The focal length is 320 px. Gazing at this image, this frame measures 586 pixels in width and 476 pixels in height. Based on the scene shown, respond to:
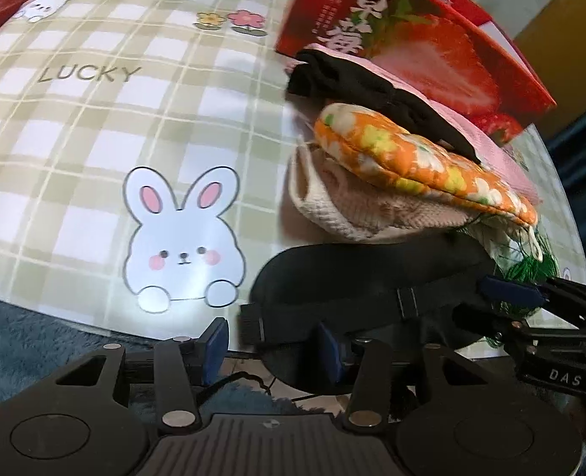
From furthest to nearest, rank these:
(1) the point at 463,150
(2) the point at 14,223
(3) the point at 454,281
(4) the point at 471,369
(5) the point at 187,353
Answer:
(1) the point at 463,150 > (3) the point at 454,281 > (2) the point at 14,223 > (5) the point at 187,353 > (4) the point at 471,369

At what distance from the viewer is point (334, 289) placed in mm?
184

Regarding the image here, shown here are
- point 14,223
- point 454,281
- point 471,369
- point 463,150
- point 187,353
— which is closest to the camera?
point 471,369

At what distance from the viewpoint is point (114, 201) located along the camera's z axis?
0.554 feet

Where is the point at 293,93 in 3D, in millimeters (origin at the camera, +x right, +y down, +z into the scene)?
(1, -123, 251)

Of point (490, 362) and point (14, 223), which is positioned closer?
point (14, 223)

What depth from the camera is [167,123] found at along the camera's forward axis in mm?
202

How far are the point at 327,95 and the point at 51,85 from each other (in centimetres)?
22.2

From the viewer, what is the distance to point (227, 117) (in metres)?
0.222

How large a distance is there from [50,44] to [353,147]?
296 millimetres

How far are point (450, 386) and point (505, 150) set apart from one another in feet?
1.517

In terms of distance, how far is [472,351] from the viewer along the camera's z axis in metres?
0.219

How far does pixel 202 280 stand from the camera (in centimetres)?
17.1

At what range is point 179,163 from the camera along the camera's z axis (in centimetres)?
19.4

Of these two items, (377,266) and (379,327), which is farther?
(377,266)

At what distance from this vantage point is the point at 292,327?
160 mm

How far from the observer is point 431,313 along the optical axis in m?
0.200

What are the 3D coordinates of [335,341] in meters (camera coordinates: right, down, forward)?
(0.016, 0.039, 0.115)

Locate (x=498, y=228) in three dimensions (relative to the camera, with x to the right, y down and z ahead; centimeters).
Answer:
(20.6, -1.2, 26.8)

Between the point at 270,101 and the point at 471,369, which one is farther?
the point at 270,101

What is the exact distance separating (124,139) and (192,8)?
205 millimetres

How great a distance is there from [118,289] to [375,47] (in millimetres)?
291

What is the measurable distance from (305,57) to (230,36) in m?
0.109
